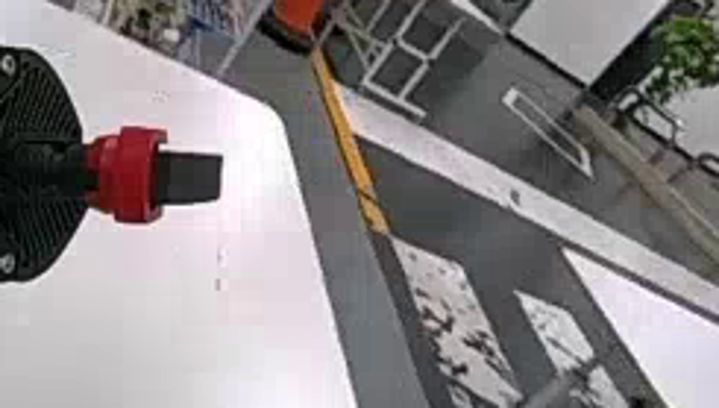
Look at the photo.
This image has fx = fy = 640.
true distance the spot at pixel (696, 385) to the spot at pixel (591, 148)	599 cm
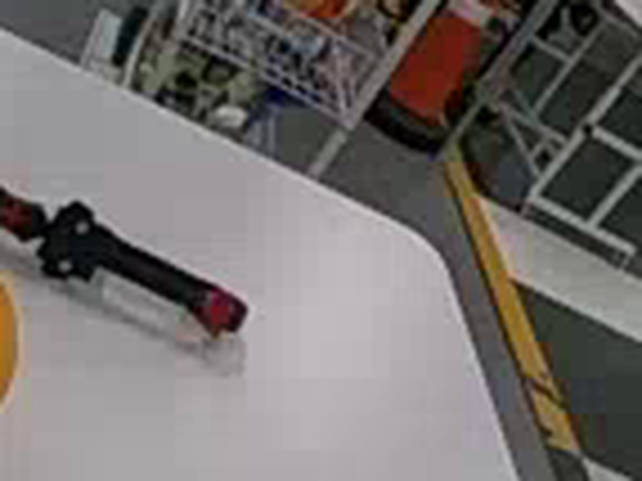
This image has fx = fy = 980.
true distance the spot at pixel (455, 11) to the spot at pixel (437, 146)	46 cm
